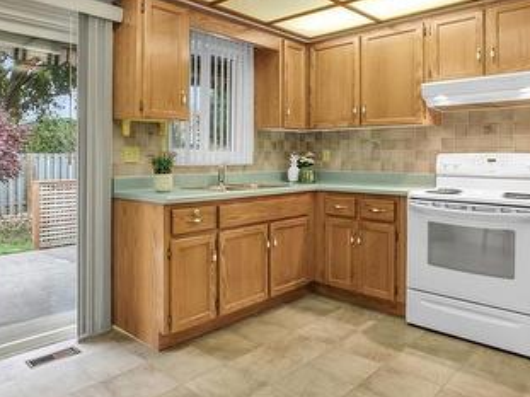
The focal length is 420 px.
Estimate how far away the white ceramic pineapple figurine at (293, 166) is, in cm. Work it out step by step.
Edge pixels: (295, 154), (291, 182)
Real size ≈ 28.0 cm
Size in pixels = √((295 - 291)² + (182 - 154)²) = 28 px
Depth = focal length · real size / size in pixels = 420 · 28.0 / 28 = 420.0 cm
